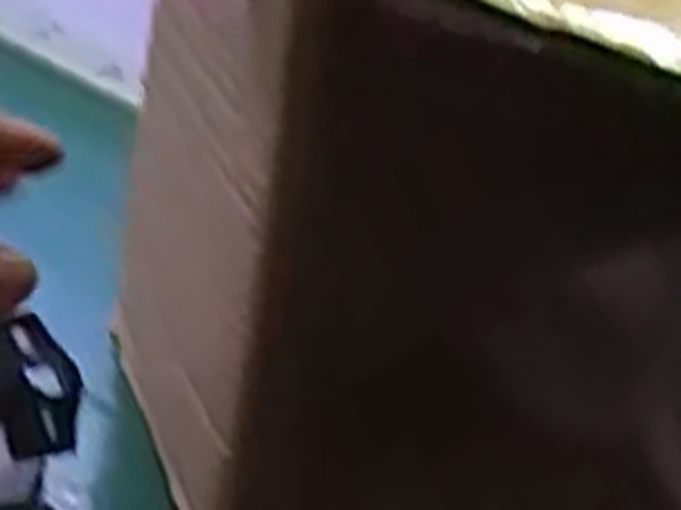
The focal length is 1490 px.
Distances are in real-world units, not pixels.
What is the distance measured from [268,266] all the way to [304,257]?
0.040 ft

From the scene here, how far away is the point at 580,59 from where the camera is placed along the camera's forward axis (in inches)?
19.15

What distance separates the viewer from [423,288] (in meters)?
0.51

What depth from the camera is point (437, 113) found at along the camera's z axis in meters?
0.47

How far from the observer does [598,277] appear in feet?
1.82

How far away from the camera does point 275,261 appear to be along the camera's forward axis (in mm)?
473

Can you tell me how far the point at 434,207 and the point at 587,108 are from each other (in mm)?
59

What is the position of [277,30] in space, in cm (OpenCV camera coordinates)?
(-1.9, -6.6, 44.0)

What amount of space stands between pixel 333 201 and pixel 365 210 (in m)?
0.01

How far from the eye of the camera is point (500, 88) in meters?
0.48

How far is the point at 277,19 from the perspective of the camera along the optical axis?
1.438 feet

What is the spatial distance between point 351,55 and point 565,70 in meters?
0.08

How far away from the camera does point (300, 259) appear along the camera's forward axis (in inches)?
18.80

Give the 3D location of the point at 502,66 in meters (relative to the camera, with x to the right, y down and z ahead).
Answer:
(0.050, -0.059, 0.474)

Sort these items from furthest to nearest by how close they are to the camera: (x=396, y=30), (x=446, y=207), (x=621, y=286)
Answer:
(x=621, y=286)
(x=446, y=207)
(x=396, y=30)

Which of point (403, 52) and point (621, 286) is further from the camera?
point (621, 286)

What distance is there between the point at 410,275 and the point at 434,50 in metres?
0.08

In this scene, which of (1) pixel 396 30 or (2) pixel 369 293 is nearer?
(1) pixel 396 30

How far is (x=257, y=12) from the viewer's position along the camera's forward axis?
445 mm

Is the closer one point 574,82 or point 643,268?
point 574,82

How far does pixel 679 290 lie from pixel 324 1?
8.31 inches

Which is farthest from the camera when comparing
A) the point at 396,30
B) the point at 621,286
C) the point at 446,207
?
the point at 621,286

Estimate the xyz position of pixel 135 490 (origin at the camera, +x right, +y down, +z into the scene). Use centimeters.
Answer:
(-7.9, 9.1, 57.3)
